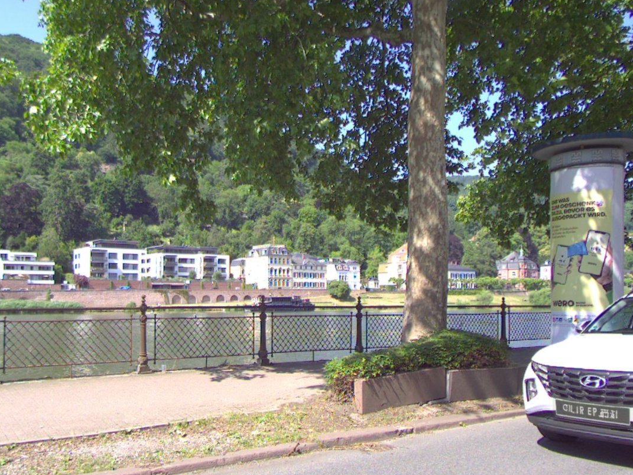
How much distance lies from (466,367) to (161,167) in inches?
208

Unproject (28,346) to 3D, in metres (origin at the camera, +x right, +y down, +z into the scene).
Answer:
(-4.46, 1.61, 8.42)

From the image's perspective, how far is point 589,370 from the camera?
6.28 m

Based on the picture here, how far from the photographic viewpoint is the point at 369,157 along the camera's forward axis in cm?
1785

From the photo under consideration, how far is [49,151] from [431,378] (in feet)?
19.9

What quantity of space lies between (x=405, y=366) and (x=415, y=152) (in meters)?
3.28

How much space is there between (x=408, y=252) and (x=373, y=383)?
263 centimetres

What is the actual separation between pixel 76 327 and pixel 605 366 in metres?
7.22

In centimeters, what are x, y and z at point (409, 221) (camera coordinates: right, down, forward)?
(140, -22, 935)

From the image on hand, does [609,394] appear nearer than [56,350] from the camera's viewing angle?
Yes

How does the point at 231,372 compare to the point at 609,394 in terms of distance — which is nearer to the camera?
the point at 609,394

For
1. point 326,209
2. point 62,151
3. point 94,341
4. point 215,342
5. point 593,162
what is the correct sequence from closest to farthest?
point 62,151
point 94,341
point 215,342
point 593,162
point 326,209

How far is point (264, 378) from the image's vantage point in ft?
30.5

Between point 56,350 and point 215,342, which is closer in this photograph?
point 56,350

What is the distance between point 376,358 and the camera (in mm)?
7438

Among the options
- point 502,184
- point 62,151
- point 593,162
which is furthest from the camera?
point 502,184

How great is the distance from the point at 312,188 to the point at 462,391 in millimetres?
10698

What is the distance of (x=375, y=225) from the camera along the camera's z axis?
57.3 ft

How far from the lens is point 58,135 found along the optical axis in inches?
299

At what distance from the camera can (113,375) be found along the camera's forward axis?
28.8ft

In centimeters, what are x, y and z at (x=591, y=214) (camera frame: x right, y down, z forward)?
(499, -38, 1169)

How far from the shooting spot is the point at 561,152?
39.4 ft

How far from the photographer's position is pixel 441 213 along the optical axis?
9.40 meters
